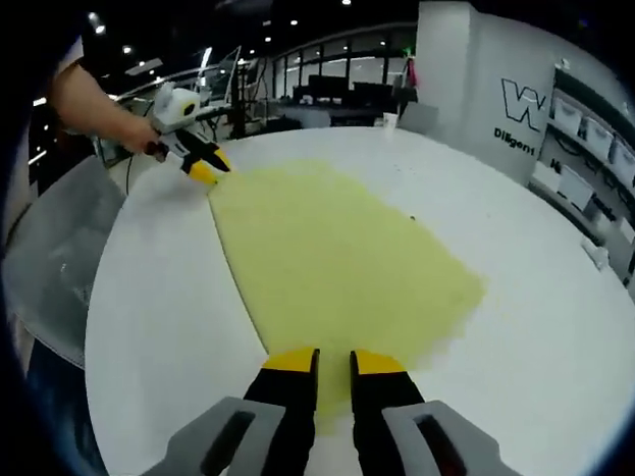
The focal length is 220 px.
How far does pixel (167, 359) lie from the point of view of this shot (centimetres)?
Pixel (167, 359) sits about 11.8 cm away.
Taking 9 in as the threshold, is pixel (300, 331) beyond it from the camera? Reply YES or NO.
NO
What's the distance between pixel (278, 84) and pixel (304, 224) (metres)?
That's roughly 6.854 m.
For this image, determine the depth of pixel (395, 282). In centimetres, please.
That's 18.2 cm.
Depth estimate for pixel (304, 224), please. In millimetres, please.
Roughly 251 mm.
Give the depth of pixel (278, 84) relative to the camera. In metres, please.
5.186 m.
